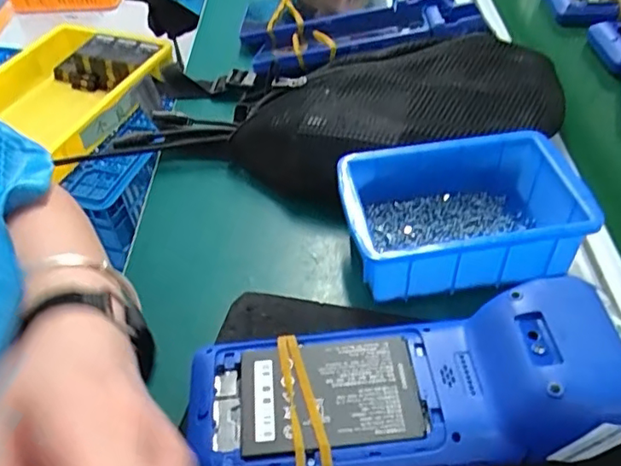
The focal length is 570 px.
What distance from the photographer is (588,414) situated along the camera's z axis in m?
0.26

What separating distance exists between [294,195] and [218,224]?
0.230 ft

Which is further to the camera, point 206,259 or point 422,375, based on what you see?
point 206,259

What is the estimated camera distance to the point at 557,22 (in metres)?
0.61

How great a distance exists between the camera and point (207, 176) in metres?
0.46

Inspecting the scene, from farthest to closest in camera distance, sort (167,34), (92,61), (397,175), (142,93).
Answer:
(167,34) → (92,61) → (142,93) → (397,175)

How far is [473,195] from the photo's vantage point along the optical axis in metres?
0.41

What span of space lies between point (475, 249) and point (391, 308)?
65mm

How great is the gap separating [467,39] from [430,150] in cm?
14.7

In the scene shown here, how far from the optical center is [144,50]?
3.579 ft

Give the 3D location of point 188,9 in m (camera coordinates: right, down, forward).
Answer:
(-0.247, -0.450, 1.154)

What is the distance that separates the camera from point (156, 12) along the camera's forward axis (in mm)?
1220

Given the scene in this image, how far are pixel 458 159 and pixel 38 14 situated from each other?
6.511ft

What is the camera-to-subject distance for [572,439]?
0.26 meters

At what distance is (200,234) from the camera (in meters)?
0.46

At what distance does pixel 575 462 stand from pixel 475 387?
0.192ft

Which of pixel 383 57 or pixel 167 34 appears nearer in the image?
pixel 383 57

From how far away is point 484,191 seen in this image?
42.1cm

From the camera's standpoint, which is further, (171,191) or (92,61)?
(92,61)

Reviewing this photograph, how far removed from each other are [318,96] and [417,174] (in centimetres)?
10.0

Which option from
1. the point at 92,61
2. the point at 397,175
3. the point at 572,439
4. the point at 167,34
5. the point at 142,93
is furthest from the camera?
the point at 167,34

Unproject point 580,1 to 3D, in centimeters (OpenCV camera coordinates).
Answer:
(30.8, -26.4, 65.2)

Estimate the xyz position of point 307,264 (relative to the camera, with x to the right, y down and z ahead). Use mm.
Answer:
(-2, 22, 399)
